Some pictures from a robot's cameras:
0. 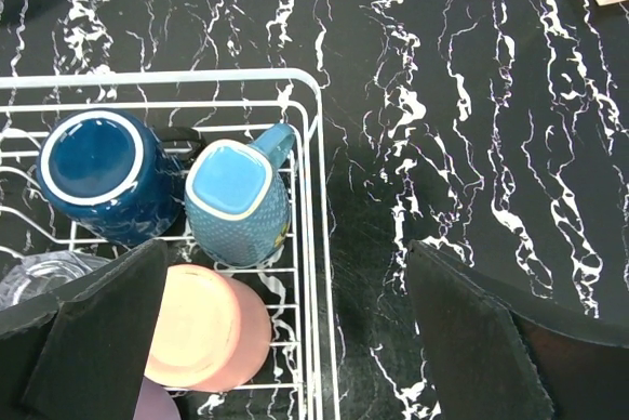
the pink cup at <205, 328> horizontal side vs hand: left
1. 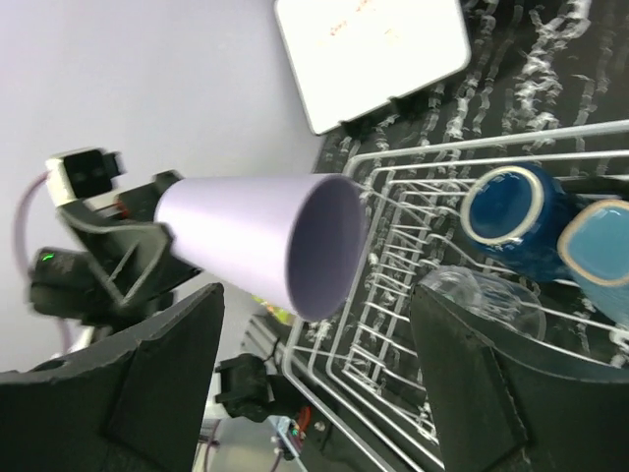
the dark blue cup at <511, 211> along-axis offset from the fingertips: 13.8 centimeters
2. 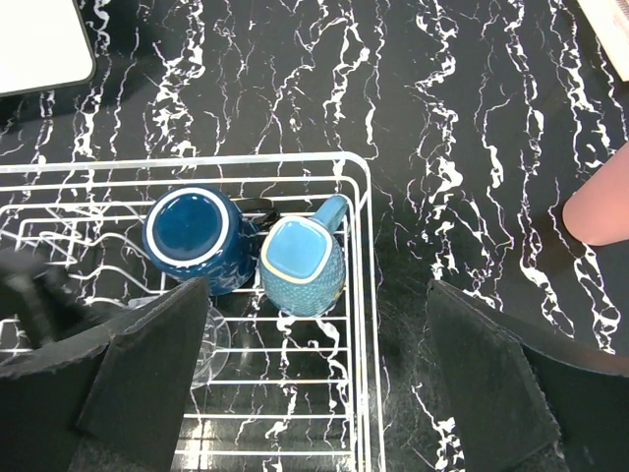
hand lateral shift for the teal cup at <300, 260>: left: 1.1 centimeters
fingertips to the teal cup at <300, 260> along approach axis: 9.4 centimeters
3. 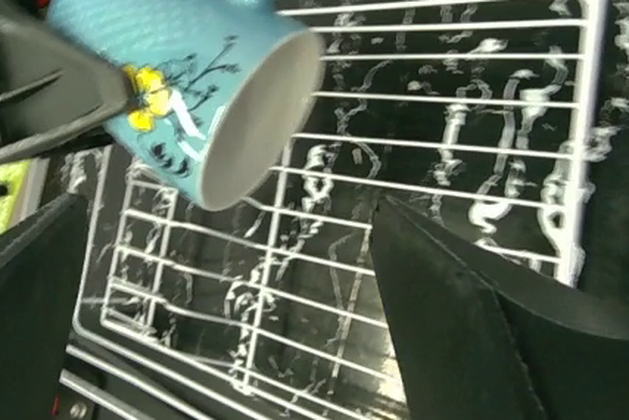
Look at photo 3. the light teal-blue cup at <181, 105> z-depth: 20.2 centimeters
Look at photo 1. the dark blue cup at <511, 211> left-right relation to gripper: right
